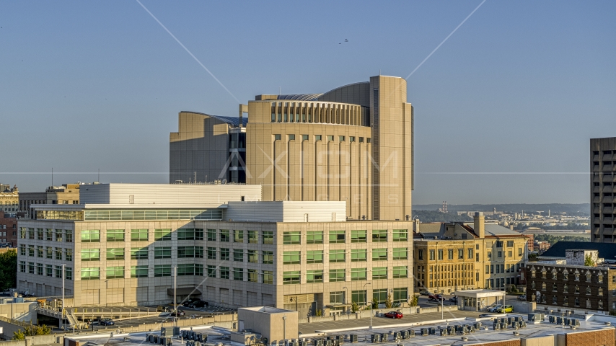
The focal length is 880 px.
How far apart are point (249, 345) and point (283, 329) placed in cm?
455

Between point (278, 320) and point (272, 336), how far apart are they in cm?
151

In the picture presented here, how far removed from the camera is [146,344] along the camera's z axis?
76312 mm

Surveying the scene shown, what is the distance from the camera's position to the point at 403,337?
7988cm

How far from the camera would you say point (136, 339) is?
79688 mm

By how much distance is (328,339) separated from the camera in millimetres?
76812

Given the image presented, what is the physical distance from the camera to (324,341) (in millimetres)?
74875

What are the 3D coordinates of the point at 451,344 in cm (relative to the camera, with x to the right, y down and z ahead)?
(1248, 1493, 7638)

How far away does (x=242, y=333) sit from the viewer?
7769 centimetres

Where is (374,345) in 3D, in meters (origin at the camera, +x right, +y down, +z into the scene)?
(5.76, 15.08, 76.50)

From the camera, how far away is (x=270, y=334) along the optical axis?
77.8 meters

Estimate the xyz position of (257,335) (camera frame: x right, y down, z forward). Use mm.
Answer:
(-4526, 14478, 78000)

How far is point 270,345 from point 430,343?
14217mm

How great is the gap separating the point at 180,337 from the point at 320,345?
13894mm

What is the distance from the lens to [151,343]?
77000 mm

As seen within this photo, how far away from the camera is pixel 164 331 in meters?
79.8
